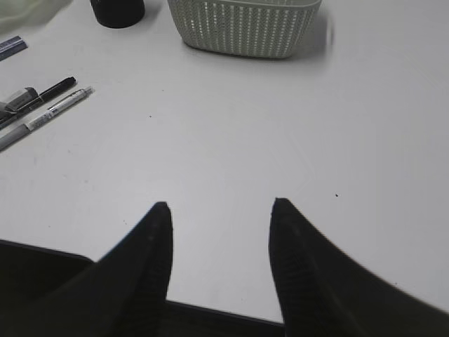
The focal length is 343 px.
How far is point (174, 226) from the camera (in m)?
0.35
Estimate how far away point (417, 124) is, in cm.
41.7
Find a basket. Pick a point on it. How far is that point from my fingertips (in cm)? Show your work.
Where the fingertips would meet: pixel (222, 227), depth ≈ 12.1 cm
Basket: pixel (245, 29), depth ≈ 44.1 cm
Forward = object depth - fingertip depth = 44.1 - 12.1 = 32.0 cm
Right of the fingertips ≈ 2.6 cm
Down from the fingertips ≈ -18.7 cm
Distance = √(forward² + right² + down²) = √(32.0² + 2.6² + (-18.7)²) = 37.2 cm
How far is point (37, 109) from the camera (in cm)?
43.7
